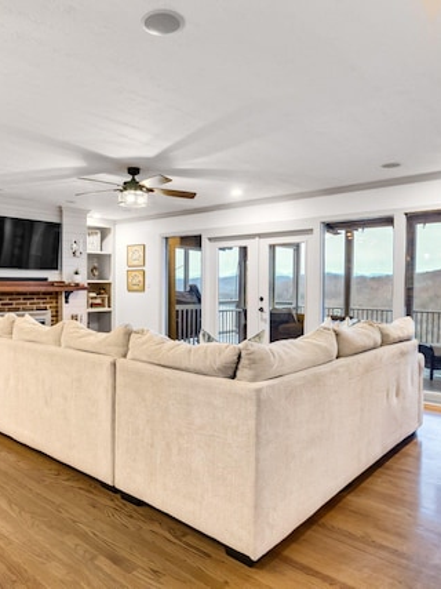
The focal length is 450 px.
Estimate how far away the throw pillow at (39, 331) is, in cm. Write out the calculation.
Endpoints: (12, 325), (61, 333)
Physical span ≈ 36.6 cm
Apparent span = √((61 − 12)² + (333 − 325)²) = 50 px
Depth = focal length × physical span ÷ apparent span = 450 × 36.6 ÷ 50 = 329.4 cm
